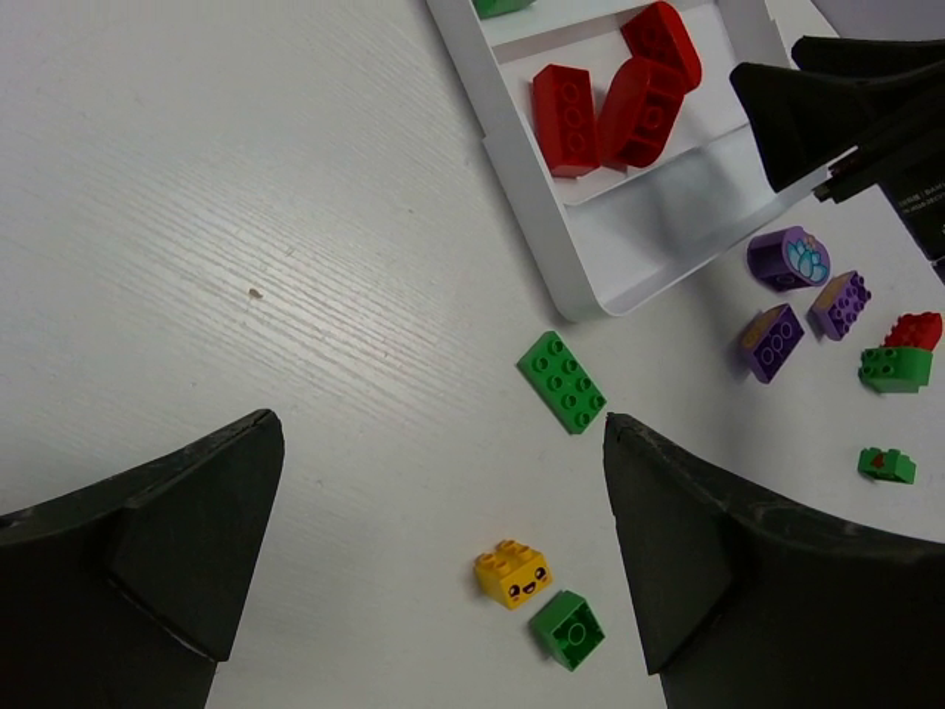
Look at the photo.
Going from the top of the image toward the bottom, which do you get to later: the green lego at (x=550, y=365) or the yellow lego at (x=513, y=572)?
the yellow lego
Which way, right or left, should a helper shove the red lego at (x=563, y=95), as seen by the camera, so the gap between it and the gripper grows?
right
